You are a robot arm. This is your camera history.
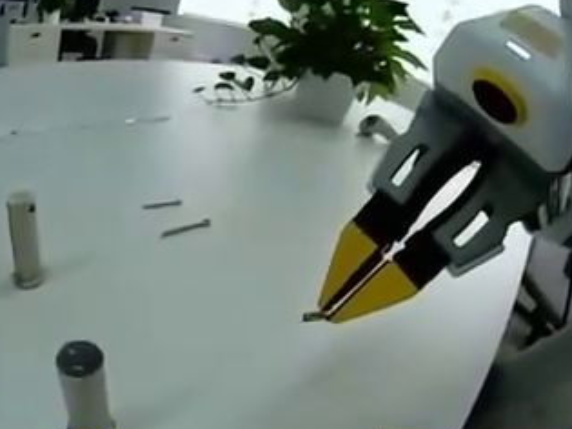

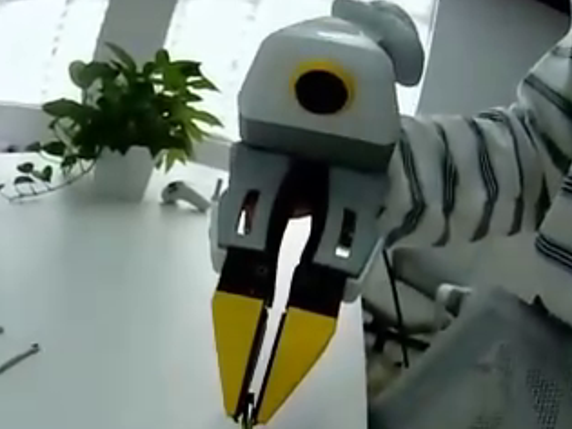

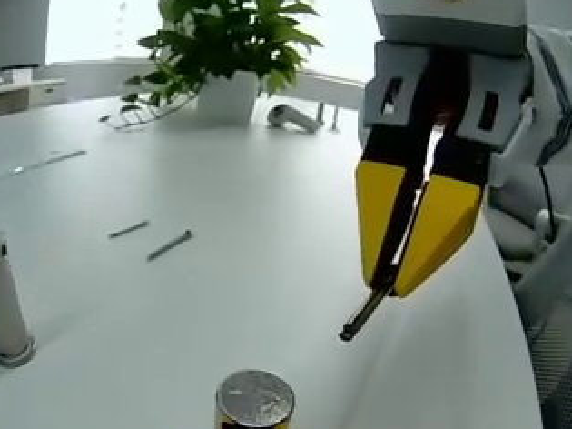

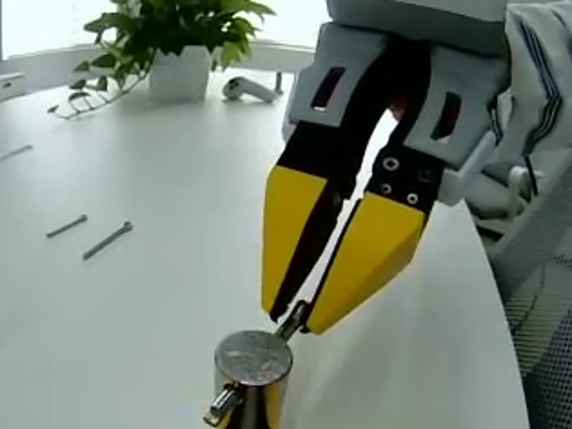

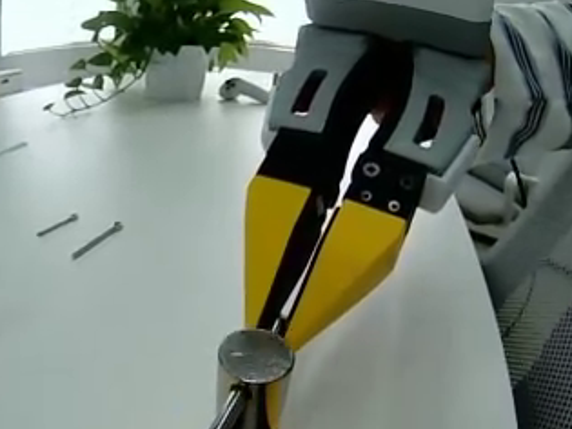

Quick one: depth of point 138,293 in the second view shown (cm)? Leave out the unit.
40.7
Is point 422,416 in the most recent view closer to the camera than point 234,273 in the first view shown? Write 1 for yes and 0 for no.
1
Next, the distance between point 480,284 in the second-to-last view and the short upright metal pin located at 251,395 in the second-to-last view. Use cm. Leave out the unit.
23.6
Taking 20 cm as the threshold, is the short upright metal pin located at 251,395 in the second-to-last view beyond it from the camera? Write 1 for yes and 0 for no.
0
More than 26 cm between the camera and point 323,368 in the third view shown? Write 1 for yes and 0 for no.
0
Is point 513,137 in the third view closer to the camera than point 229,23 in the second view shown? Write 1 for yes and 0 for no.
1
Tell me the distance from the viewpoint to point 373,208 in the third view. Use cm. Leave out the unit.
14.4
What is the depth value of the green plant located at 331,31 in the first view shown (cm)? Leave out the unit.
78.5
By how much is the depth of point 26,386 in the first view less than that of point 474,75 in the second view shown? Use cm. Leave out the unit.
209.6
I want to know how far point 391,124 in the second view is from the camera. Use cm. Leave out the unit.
16.7
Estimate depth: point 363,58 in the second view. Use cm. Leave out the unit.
14.9
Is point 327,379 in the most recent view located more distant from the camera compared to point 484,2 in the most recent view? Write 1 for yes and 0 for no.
1
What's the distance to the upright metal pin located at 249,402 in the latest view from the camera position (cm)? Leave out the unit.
8.8
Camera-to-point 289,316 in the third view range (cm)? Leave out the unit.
22.4
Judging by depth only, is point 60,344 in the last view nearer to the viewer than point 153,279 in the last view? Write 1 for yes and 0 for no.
1
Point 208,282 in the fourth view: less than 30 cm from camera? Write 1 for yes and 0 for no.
1
